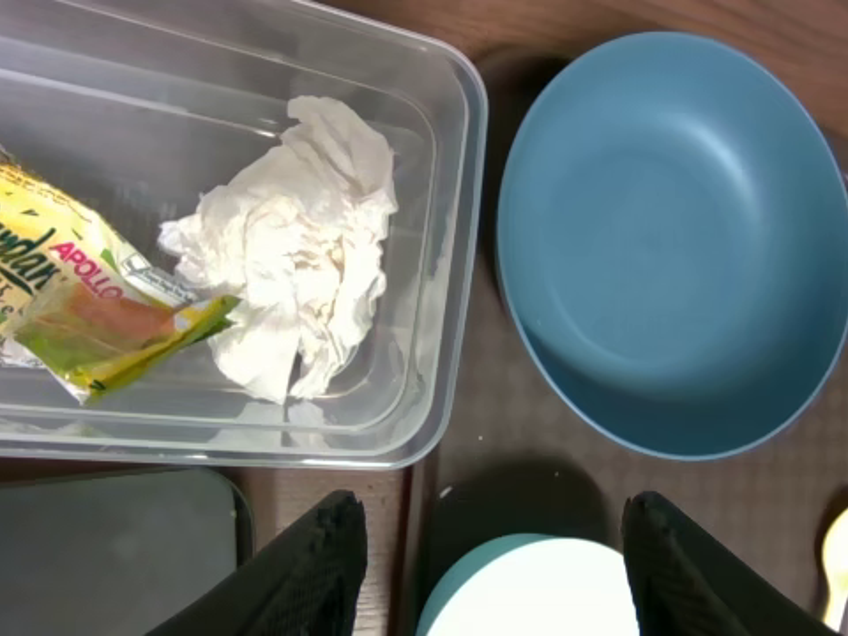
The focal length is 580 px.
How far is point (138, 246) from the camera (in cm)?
23.4
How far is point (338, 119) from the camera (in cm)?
21.2
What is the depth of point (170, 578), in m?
0.23
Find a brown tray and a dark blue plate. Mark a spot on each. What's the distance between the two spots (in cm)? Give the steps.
Brown tray: at (525, 474), depth ≈ 28.7 cm
Dark blue plate: at (677, 241), depth ≈ 32.1 cm
Gap in the image plane ≈ 14.9 cm
Depth gap = 32.1 − 28.7 = 3.4 cm
Distance = √(gap in the image plane² + depth gap²) = √(14.9² + 3.4²) = 15.3 cm
